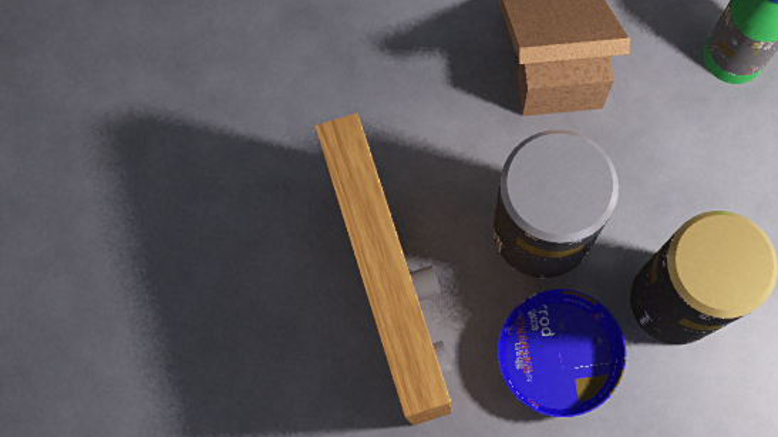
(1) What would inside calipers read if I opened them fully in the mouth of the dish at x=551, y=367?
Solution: 0.087 meters
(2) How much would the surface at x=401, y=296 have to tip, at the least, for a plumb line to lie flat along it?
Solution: 90°
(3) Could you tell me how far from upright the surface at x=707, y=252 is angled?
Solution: 90°
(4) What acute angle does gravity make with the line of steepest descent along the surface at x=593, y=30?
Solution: 49°
